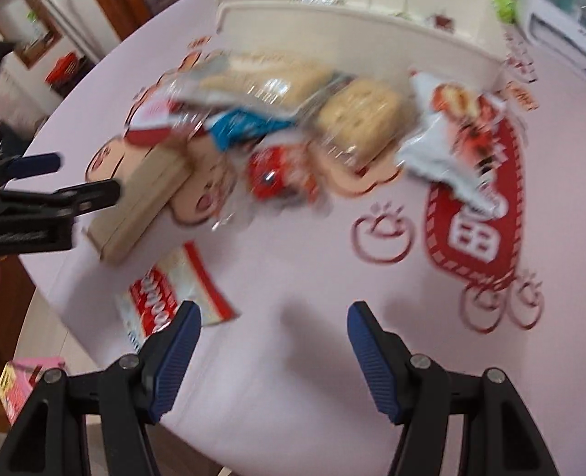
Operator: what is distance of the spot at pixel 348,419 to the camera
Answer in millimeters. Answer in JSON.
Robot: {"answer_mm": 148}
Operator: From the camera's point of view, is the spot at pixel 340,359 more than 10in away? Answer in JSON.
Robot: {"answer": false}
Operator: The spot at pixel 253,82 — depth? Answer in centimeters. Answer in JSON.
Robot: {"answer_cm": 19.3}
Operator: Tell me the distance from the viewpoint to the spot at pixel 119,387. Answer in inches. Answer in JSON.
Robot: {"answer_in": 2.4}
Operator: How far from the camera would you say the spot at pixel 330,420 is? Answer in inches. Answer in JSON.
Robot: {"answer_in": 5.9}
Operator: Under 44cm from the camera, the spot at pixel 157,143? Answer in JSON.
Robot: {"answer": true}
